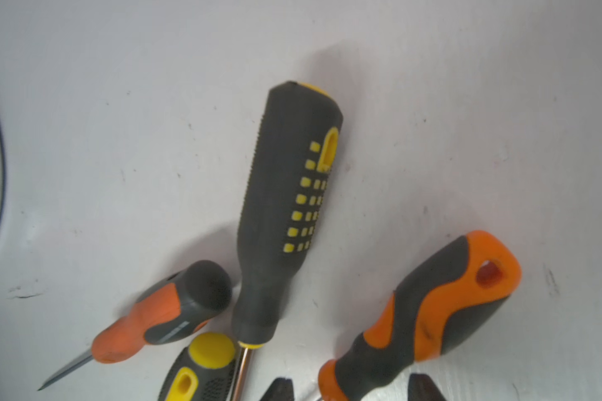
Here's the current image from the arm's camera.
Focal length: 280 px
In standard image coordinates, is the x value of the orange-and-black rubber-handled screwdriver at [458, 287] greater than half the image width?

Yes.

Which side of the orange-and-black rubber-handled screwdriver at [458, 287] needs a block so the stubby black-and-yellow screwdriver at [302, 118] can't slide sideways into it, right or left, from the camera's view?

Left.

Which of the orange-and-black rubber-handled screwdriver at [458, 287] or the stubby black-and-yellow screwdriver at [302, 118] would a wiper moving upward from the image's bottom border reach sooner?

The orange-and-black rubber-handled screwdriver.

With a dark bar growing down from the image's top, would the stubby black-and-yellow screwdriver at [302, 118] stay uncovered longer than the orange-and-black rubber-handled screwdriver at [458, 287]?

No.

